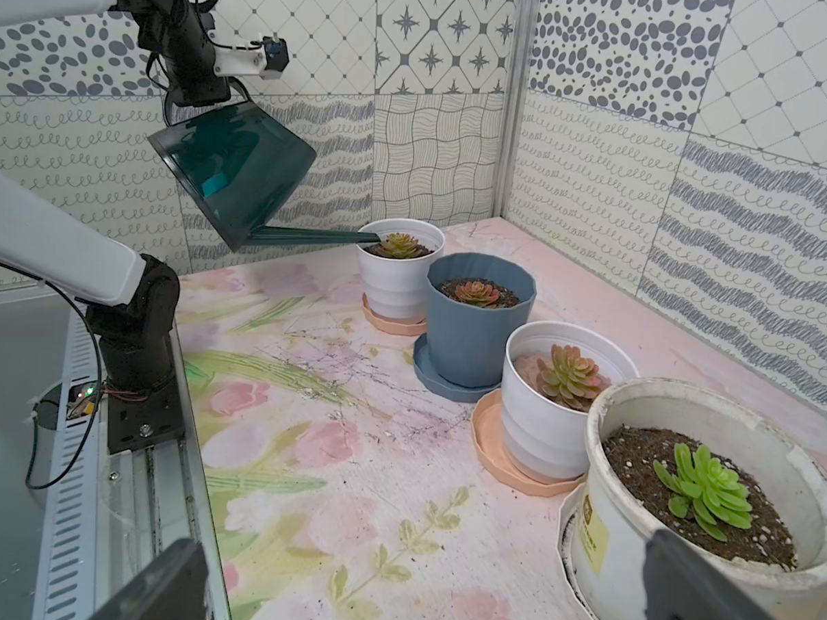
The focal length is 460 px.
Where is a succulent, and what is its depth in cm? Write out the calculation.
Position in the image: (709, 490)
Edge pixels: (672, 513), (735, 471)
Span in the image = √((735 − 672)² + (513 − 471)²) = 76 px
Actual span ≈ 5.3 cm
Depth = focal length × actual span / span in the image = 460 × 5.3 / 76 = 32.1 cm
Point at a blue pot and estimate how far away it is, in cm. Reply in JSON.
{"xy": [467, 333], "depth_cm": 52.9}
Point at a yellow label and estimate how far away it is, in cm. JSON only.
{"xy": [591, 524], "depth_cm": 35.9}
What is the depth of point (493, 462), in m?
0.479
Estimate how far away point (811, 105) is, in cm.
57.4
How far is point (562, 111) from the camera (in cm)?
91.5
